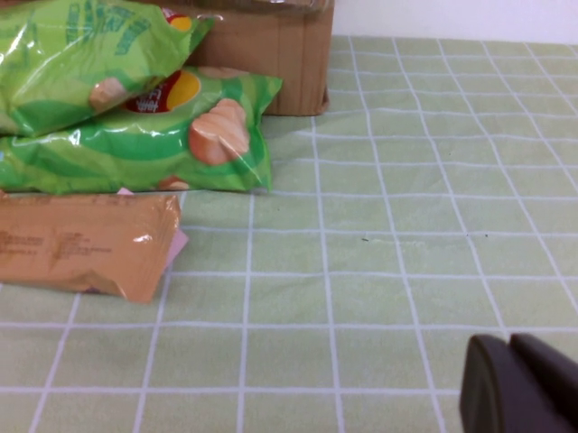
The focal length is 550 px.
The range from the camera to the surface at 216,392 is 0.277 meters.
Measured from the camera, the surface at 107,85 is 0.320 meters away.
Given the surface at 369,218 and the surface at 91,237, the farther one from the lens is the surface at 369,218.
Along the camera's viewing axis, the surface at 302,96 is 0.461 meters out.
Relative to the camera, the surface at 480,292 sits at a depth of 0.337 meters.
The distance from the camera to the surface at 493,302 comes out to 0.332 meters.
